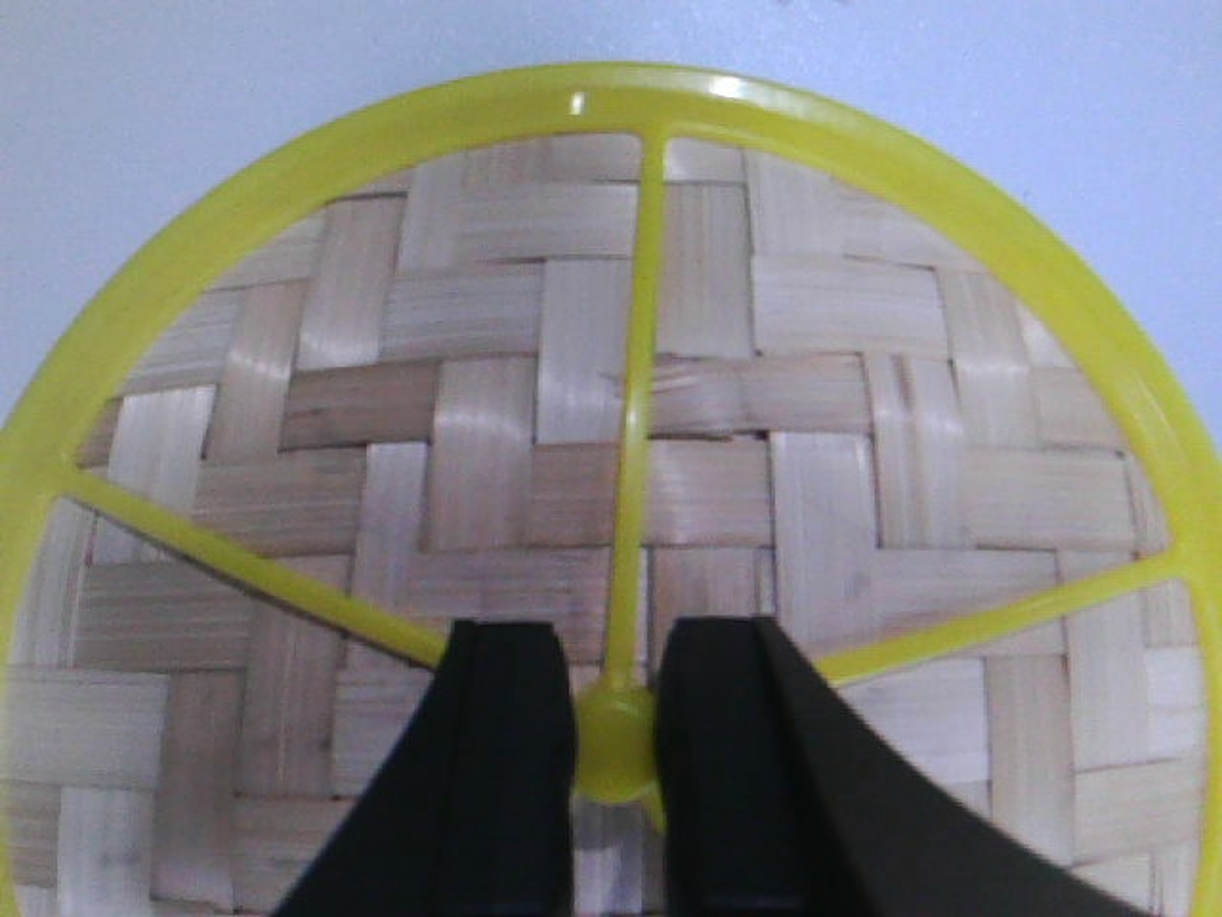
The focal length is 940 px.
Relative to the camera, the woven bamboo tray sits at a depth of 14 centimeters.
